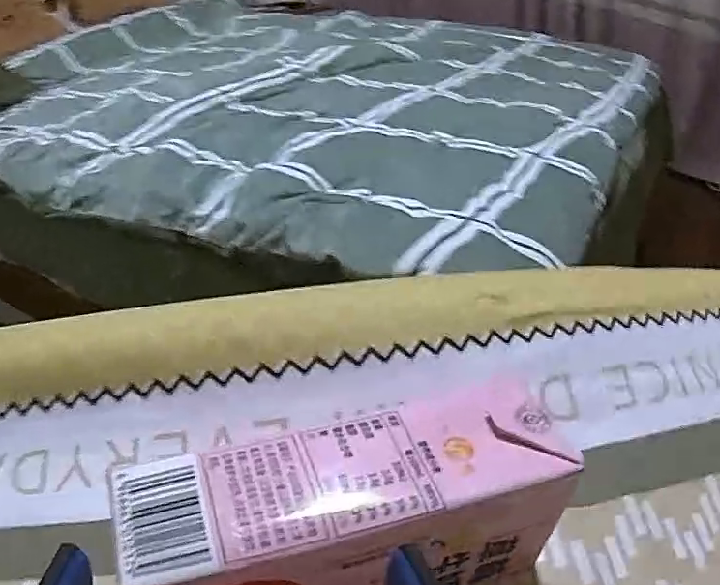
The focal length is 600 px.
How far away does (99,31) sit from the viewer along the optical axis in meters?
1.835

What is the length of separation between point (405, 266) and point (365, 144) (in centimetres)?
38.1

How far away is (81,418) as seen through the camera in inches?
7.97

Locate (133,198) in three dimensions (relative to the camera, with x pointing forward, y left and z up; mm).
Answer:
(824, 325, 147)

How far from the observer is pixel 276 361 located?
22.3 centimetres

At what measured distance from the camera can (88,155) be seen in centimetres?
94.7

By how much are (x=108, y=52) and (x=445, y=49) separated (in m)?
1.088

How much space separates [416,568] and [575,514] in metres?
0.113

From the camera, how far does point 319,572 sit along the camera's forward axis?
127 mm

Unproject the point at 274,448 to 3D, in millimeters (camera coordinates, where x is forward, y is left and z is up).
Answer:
(135, 20, -36)

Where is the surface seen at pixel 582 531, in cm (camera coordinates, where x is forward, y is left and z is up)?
(18.1, -7.9, -7.6)

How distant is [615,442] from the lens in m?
0.209

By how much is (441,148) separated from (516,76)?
0.589 metres

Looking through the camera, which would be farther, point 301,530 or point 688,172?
point 688,172

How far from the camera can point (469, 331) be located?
237mm

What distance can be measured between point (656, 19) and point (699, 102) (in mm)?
404

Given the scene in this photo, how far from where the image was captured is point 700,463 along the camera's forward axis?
8.03 inches

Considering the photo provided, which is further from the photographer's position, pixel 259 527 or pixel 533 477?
pixel 533 477

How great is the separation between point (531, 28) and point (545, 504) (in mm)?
2927

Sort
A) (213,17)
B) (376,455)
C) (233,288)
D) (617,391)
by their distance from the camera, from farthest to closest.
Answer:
(213,17), (233,288), (617,391), (376,455)

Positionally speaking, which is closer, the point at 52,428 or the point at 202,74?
the point at 52,428

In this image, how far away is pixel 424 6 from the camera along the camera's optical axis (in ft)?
9.273

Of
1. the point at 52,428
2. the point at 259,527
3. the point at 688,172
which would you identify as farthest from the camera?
the point at 688,172
